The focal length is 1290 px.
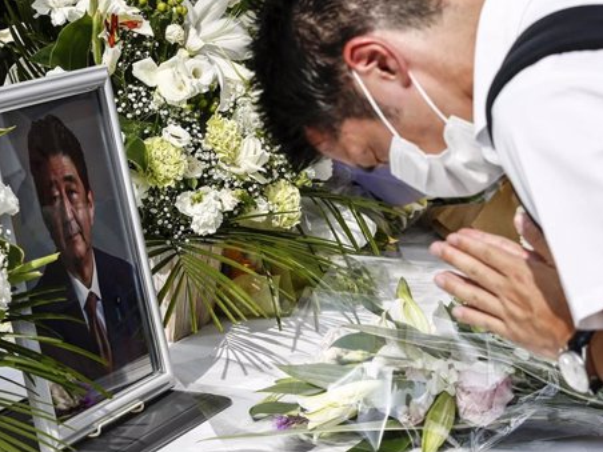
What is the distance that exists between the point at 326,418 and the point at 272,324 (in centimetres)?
52

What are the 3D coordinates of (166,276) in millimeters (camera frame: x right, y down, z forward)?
(-218, 82, 2080)

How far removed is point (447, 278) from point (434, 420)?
1.34 ft

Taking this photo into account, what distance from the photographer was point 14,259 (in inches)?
61.7

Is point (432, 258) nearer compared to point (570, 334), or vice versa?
point (570, 334)

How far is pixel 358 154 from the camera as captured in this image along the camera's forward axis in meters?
1.30

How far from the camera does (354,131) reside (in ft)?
4.15

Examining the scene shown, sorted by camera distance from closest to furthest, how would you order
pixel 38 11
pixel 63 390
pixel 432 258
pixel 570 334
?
1. pixel 570 334
2. pixel 63 390
3. pixel 38 11
4. pixel 432 258

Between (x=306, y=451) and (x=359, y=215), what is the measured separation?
2.36 feet

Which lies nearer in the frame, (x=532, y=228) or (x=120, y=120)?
(x=532, y=228)

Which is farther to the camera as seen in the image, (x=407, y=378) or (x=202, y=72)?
(x=202, y=72)

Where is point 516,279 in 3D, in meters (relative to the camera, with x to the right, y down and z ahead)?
(0.20, 0.05, 1.23)

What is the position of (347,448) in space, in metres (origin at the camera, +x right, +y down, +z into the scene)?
(0.06, 0.28, 1.64)

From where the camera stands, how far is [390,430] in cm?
164

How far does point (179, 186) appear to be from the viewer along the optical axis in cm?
205

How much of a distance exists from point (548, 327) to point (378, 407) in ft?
1.55

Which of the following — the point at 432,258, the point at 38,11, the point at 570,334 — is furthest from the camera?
the point at 432,258

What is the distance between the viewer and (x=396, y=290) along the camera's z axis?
5.81 ft

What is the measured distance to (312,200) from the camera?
7.63 ft

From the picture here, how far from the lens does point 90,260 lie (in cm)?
174

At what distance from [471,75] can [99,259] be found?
75cm

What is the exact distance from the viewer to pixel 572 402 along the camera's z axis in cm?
164

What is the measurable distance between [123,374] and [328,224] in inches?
23.7
